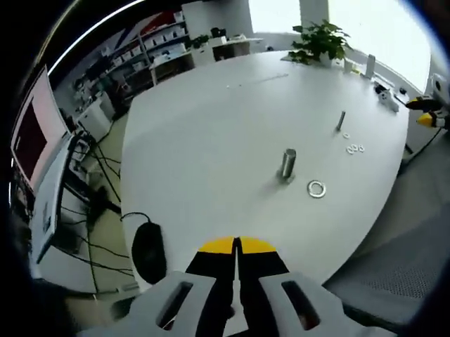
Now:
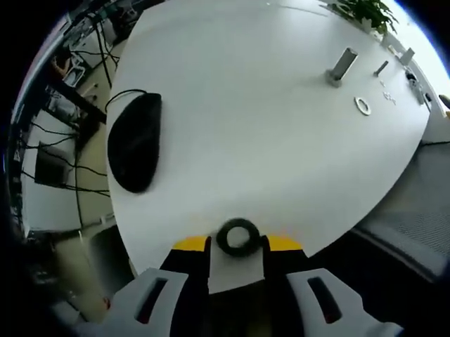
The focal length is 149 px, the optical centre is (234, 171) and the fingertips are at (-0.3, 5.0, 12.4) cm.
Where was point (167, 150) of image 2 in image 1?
[171, 261]
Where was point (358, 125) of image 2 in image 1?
[312, 212]
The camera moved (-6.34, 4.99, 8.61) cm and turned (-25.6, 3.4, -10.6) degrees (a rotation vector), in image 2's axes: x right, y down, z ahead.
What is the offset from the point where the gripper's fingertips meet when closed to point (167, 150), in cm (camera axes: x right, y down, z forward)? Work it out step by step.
In image 1: (171, 261)
Lens distortion: too large to triangulate
Depth by eye ≈ 13.8 cm
Right of the camera ≈ -6.7 cm
Down from the camera ≈ -2.1 cm
Offset = (right, down, depth) - fingertips = (-6.7, -2.1, 13.8) - (-0.3, 5.0, 12.4) = (-6.4, -7.1, 1.4) cm
Would closing now pinch that exact spot? no
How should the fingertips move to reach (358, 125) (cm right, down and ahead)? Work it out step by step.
In image 1: (312, 212)
Lens distortion: too large to triangulate
Depth by eye ≈ 14.2 cm
Right of the camera ≈ 16.7 cm
Down from the camera ≈ -6.3 cm
Offset = (right, down, depth) - fingertips = (16.7, -6.3, 14.2) - (-0.3, 5.0, 12.4) = (17.0, -11.3, 1.8) cm
Would closing now pinch that exact spot? no
